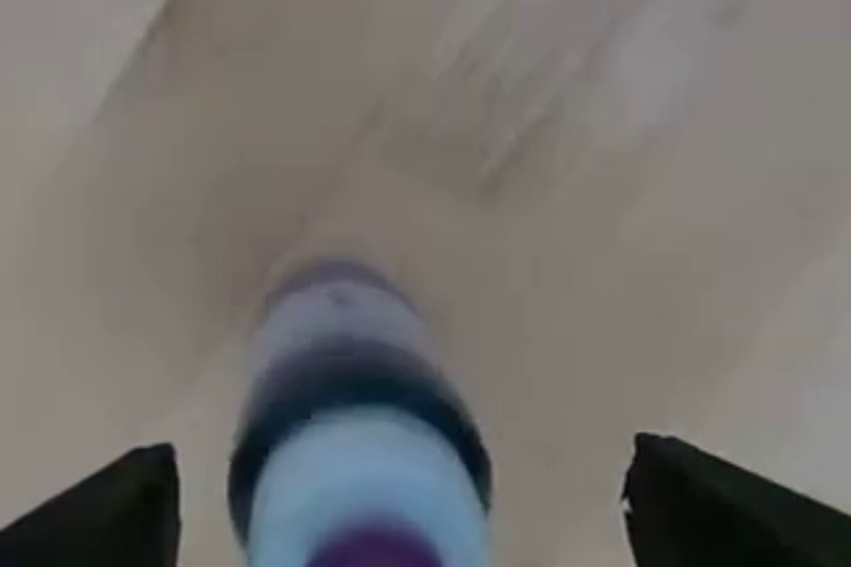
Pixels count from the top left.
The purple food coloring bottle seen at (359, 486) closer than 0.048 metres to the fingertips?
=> yep
